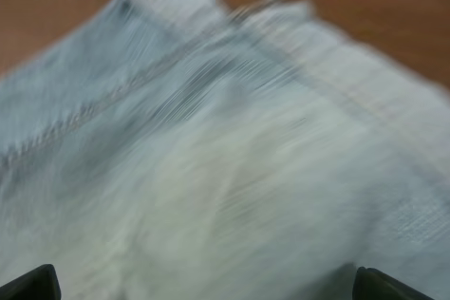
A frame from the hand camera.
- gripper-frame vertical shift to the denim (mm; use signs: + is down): -12
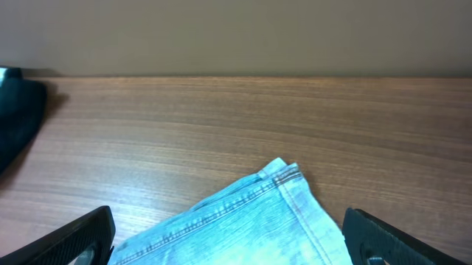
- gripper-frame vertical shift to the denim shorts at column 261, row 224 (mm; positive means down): +144
